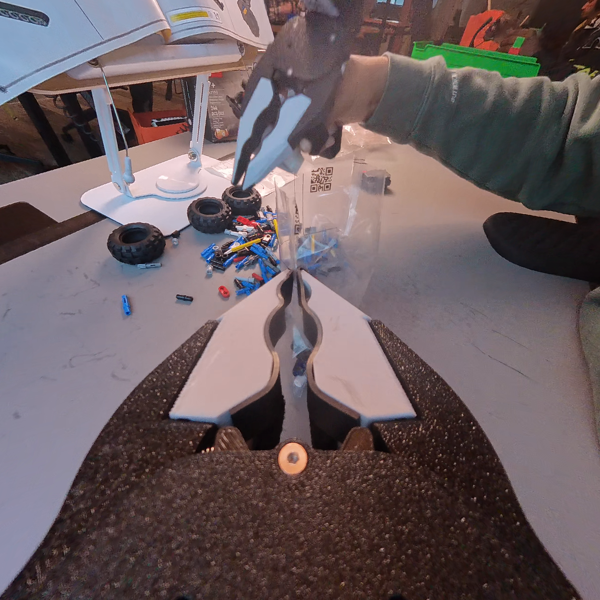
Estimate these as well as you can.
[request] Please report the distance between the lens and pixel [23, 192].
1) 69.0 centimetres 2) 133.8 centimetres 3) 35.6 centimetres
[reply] 3)
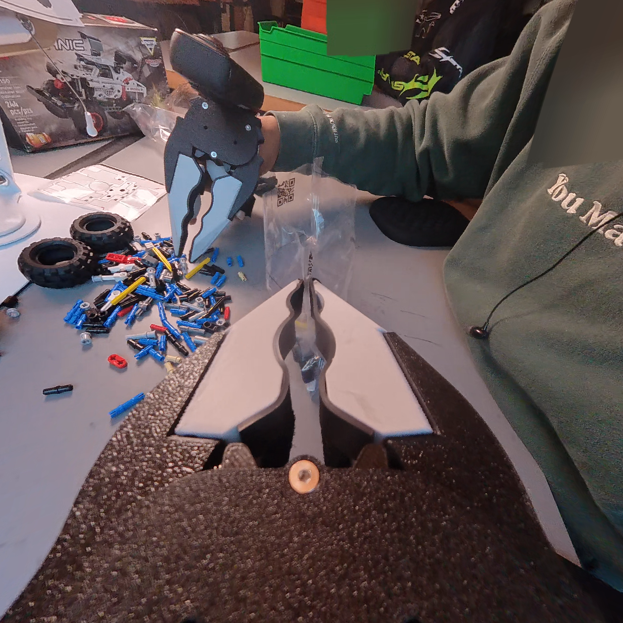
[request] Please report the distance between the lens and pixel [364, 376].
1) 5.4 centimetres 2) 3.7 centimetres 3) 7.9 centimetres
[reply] 3)
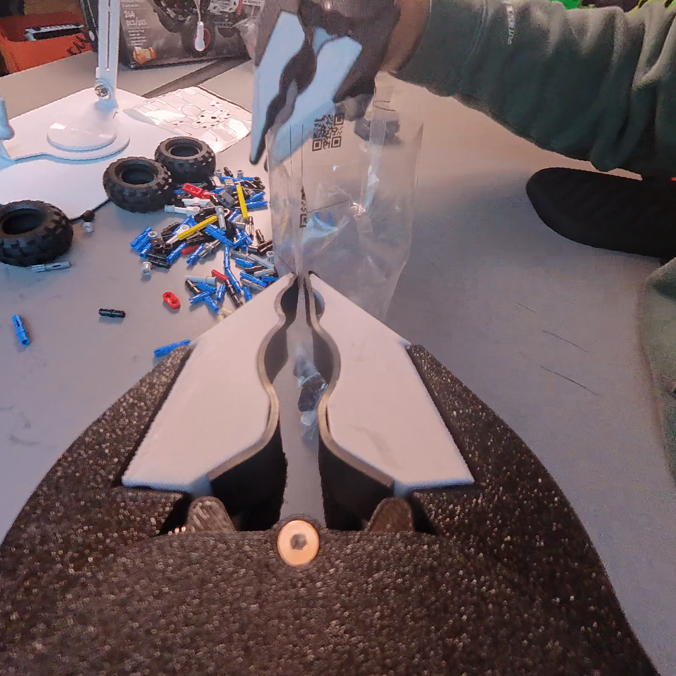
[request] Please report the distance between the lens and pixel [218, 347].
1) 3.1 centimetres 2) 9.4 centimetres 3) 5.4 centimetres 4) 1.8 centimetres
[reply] 2)
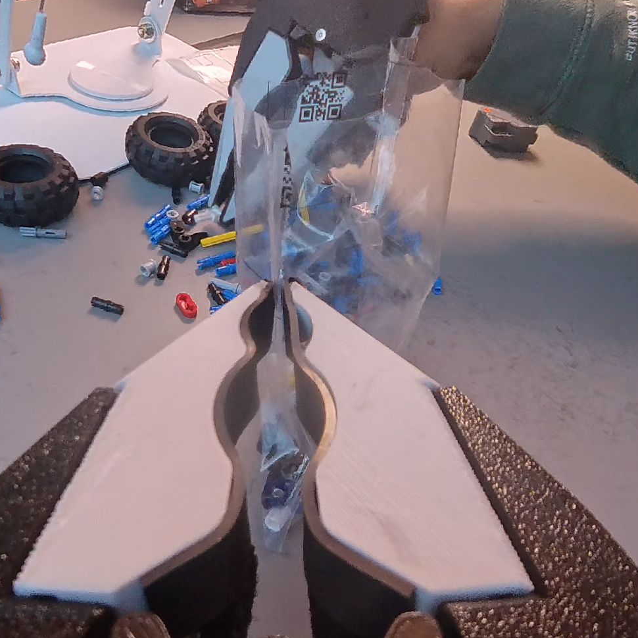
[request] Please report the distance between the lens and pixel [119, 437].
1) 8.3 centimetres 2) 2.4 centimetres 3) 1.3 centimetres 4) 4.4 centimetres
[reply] 1)
